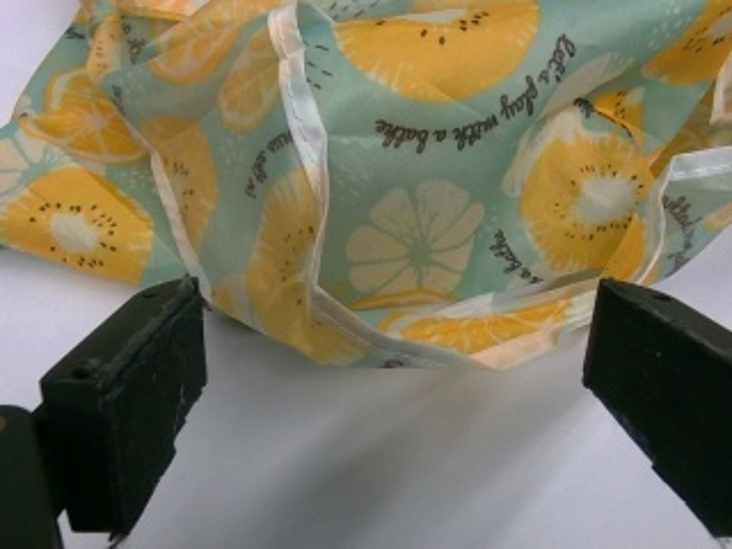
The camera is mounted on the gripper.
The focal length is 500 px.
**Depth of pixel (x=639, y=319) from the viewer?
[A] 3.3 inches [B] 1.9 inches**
[A]

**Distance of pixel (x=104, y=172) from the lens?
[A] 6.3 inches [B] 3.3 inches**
[A]

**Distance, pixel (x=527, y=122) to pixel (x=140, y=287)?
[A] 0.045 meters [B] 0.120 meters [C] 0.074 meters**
[B]

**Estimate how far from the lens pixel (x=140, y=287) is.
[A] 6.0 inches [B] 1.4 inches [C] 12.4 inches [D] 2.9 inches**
[A]

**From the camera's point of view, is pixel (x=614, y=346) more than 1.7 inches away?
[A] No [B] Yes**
[B]

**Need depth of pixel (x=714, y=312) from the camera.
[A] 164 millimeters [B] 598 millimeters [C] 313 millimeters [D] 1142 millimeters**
[A]

